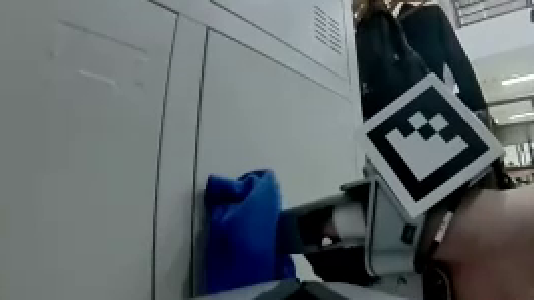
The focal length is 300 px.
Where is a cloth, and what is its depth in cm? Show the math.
Position in the image: (242, 232)
Opposite edges: (204, 236), (281, 221)
Size in pixels = sqrt((281 - 204)**2 + (236 - 221)**2) = 78 px
Real size ~ 5.6 cm
Depth = focal length * real size / size in pixels = 300 * 5.6 / 78 = 21.5 cm
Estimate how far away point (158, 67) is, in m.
0.218
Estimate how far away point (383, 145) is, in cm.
17.3
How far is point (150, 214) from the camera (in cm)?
19.5
